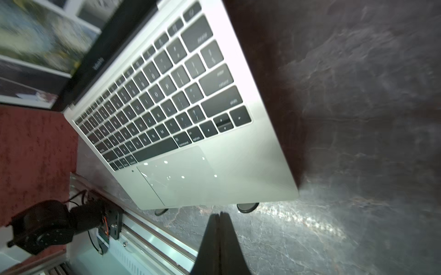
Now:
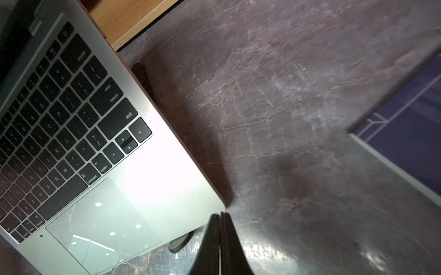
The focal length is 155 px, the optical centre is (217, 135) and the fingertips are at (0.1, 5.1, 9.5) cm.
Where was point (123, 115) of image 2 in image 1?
[228, 100]
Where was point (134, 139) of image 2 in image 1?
[232, 122]
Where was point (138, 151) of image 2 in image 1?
[232, 133]
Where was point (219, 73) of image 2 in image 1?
[312, 55]
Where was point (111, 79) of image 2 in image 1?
[226, 66]
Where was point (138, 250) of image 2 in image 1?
[205, 202]
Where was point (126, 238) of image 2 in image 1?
[200, 191]
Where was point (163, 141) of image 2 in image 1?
[259, 130]
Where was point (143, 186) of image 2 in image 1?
[228, 159]
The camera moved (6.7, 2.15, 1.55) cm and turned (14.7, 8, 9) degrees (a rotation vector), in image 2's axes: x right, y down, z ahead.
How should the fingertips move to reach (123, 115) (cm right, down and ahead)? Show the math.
Match in image 1: (228, 100)
Lens distortion: small
Without the rotation = (228, 100) rotated by (-14.7, -8, -9) degrees = (204, 141)
Shift in x = 204 - 123 = 81 px
Pixels from centre = 204 - 217 = -13 px
Depth = (focal length * move right - pixels from centre * move ahead) / shift = (155 * 6.7 - (-13) * 1.55) / 81 = (1038.5 - (-20.15)) / 81 = 1058.65 / 81 = 13.1 cm
Right of the camera = (x - centre x) * depth / focal length = (123 - 217) * 13.1 / 155 = -7.9 cm
Down from the camera = (y - centre y) * depth / focal length = (115 - 135) * 13.1 / 155 = -1.7 cm
Offset = (right, down, depth) - fingertips = (-7.9, -1.7, 13.1) - (0.1, 5.1, 9.5) = (-8.0, -6.8, 3.6) cm
If I closed now, would that point be between the fingertips? no
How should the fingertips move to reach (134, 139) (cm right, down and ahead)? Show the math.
Match in image 1: (232, 122)
Lens distortion: small
Without the rotation = (232, 122) rotated by (-14.7, -8, -9) degrees = (211, 161)
Shift in x = 211 - 134 = 77 px
Pixels from centre = 211 - 217 = -6 px
Depth = (focal length * move right - pixels from centre * move ahead) / shift = (155 * 6.7 - (-6) * 1.55) / 77 = (1038.5 - (-9.3)) / 77 = 1047.8 / 77 = 13.6 cm
Right of the camera = (x - centre x) * depth / focal length = (134 - 217) * 13.6 / 155 = -7.3 cm
Down from the camera = (y - centre y) * depth / focal length = (139 - 135) * 13.6 / 155 = 0.4 cm
Offset = (right, down, depth) - fingertips = (-7.3, 0.4, 13.6) - (0.1, 5.1, 9.5) = (-7.4, -4.7, 4.1) cm
If I closed now, would that point be between the fingertips? no
